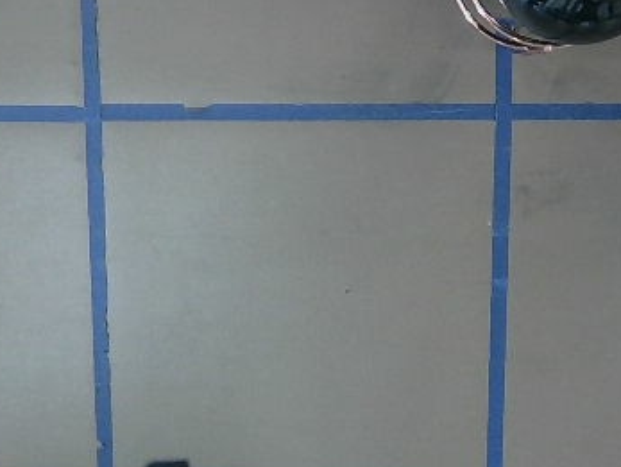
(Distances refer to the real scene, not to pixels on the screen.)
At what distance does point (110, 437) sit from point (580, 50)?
37.2 centimetres

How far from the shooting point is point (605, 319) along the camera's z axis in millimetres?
493

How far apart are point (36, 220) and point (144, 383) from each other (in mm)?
119

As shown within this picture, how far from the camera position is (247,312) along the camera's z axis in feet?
1.69

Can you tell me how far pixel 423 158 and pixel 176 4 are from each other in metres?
0.17

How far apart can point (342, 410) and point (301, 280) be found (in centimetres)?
8.6

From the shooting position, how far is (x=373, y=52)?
0.47m

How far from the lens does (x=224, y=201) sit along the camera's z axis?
1.648 feet

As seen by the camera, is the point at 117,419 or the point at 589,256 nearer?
the point at 589,256

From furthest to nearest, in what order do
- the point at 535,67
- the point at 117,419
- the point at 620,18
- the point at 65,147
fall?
the point at 117,419, the point at 65,147, the point at 535,67, the point at 620,18

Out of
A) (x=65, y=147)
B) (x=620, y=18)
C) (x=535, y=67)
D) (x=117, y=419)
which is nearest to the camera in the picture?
(x=620, y=18)

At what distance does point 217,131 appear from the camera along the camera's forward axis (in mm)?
494

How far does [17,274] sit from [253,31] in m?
0.21

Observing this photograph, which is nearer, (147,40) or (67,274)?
(147,40)

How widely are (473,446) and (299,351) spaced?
0.12 meters

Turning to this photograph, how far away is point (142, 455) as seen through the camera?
0.54 metres

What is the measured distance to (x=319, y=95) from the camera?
19.02 inches

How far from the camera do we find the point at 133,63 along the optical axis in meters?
0.49

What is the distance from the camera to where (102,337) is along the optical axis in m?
0.53

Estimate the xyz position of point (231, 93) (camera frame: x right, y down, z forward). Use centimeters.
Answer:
(-4.6, -8.2, 48.8)

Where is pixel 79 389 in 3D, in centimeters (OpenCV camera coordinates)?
(-14.2, 9.5, 53.7)

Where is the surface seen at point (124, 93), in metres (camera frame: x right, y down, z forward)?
(-0.110, -0.083, 0.495)

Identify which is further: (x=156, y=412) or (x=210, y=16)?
(x=156, y=412)
